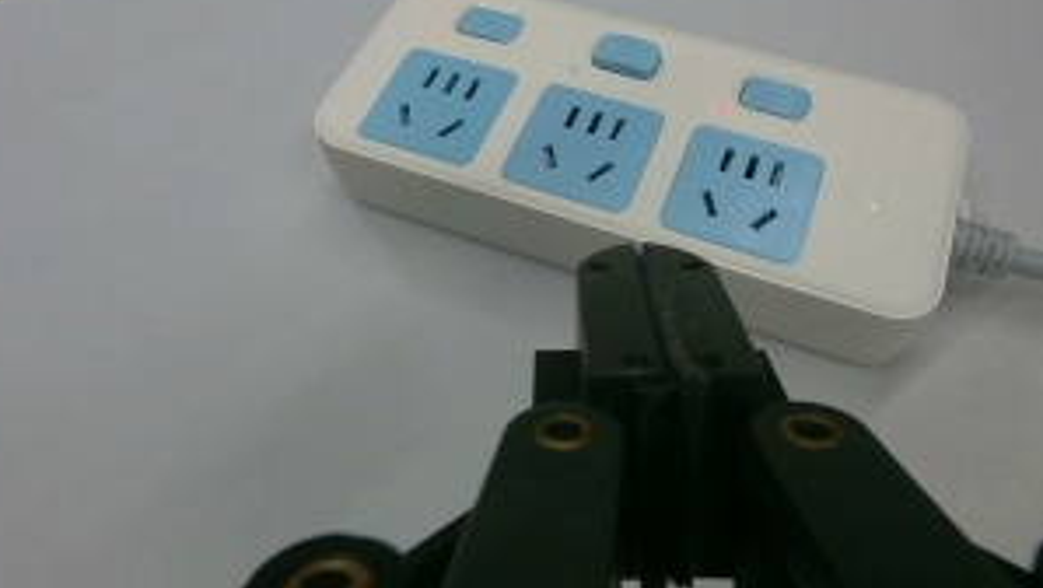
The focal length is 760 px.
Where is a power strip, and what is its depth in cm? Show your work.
Position in the image: (558, 127)
Edge pixels: (350, 67), (950, 247)
Size in pixels = sqrt((950 - 350)**2 + (247 - 67)**2) = 626 px
Physical size ~ 16.7 cm
Distance from the camera = focal length * physical size / size in pixels = 760 * 16.7 / 626 = 20.3 cm
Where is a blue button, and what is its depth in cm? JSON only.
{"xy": [624, 54], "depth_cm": 21.1}
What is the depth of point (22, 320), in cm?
21.1
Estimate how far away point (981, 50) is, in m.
0.251
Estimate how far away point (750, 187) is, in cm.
19.1
